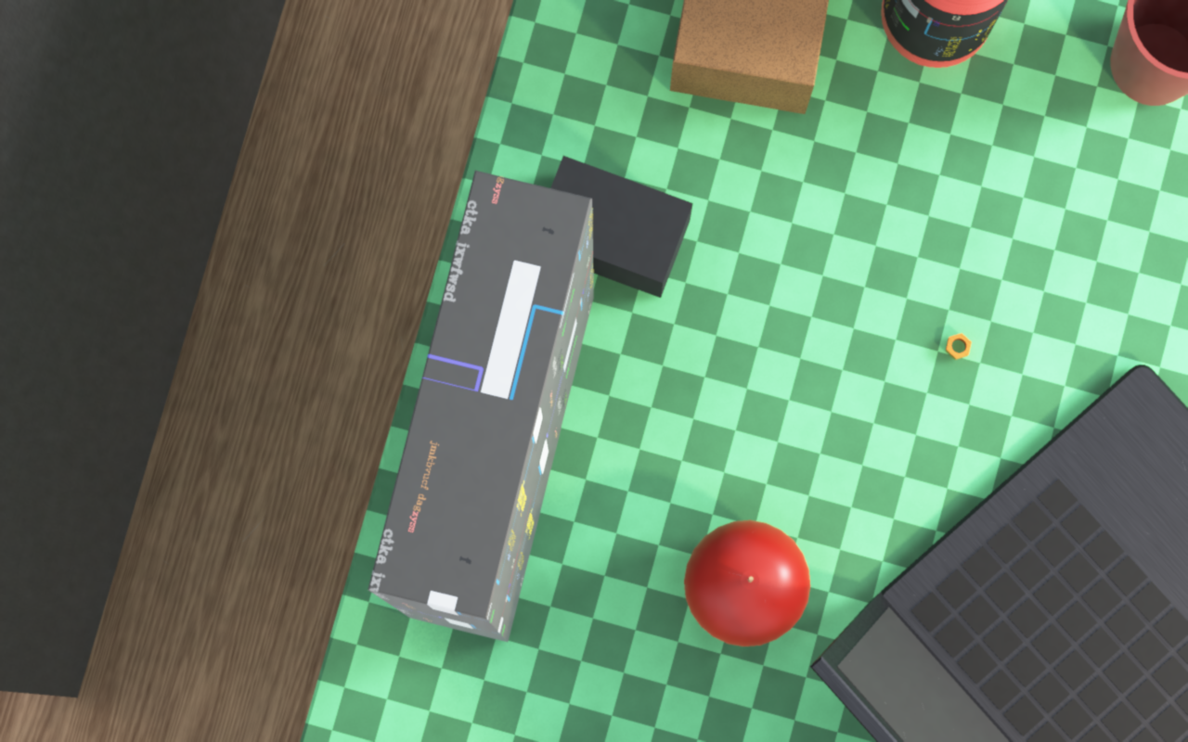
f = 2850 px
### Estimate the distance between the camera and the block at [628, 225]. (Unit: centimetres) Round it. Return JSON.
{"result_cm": 157}

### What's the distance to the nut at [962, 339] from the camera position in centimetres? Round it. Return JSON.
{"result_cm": 160}

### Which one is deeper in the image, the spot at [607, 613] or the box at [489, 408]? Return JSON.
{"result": "spot at [607, 613]"}

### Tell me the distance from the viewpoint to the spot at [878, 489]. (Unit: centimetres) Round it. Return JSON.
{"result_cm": 160}

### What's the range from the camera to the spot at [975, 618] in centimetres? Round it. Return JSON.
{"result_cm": 158}

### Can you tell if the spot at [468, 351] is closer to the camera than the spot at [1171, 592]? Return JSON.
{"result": true}

